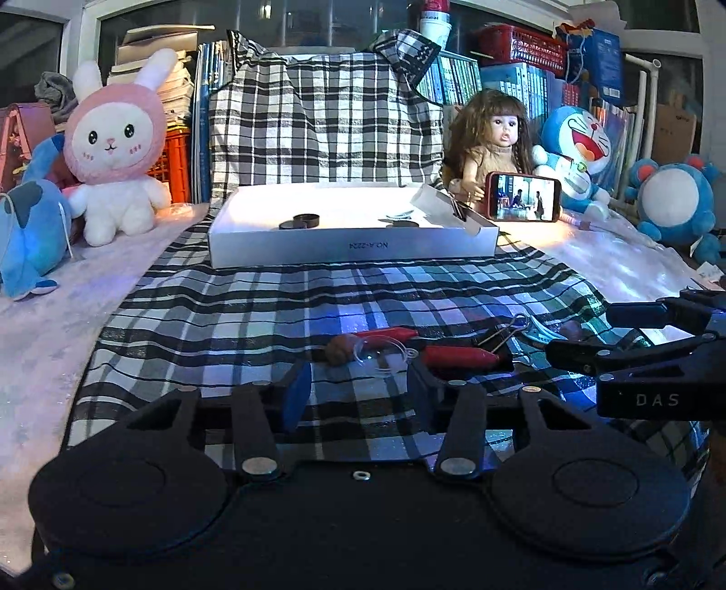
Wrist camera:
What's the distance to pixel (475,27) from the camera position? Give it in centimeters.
The range from the camera to pixel (475,27) is 71.5 cm.
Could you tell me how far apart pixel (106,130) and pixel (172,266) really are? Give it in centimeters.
A string stretched from pixel (106,130) to pixel (172,266) would measure 23.9 cm.
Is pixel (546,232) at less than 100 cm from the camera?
Yes.
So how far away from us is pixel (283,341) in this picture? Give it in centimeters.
Pixel (283,341) lies at roughly 21.8 cm from the camera.
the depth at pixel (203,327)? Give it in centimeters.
The depth of pixel (203,327) is 22.5 cm.
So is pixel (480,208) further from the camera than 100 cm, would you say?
No.
